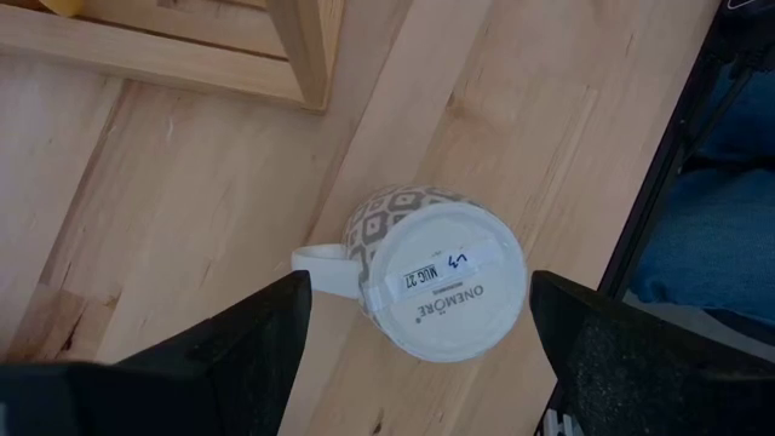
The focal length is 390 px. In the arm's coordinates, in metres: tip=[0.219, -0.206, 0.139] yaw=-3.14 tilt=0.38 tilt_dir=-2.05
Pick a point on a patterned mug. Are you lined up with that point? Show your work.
Patterned mug: pixel (442, 285)
Spot straight below the gripper: (396, 270)
Offset right in the picture ≈ 0.018 m
Offset up in the picture ≈ -0.006 m
Picture right, in the arm's axes = (cos(yaw), sin(yaw)) = (cos(-3.14), sin(-3.14)) = (-1.000, -0.002)
Picture up, in the arm's axes = (-sin(yaw), cos(yaw)) = (0.002, -1.000)
Move = offset right * picture right + offset up * picture up = 0.018 * (-1.000, -0.002) + (-0.006) * (0.002, -1.000) = (-0.018, 0.006) m
Goal = tip + move = (0.219, -0.206) + (-0.018, 0.006) = (0.201, -0.200) m
Length of the move = sqrt((-0.018)^2 + 0.006^2) = 0.019 m
Lined up (within 0.02 m)? 0.019 < 0.02, so yes
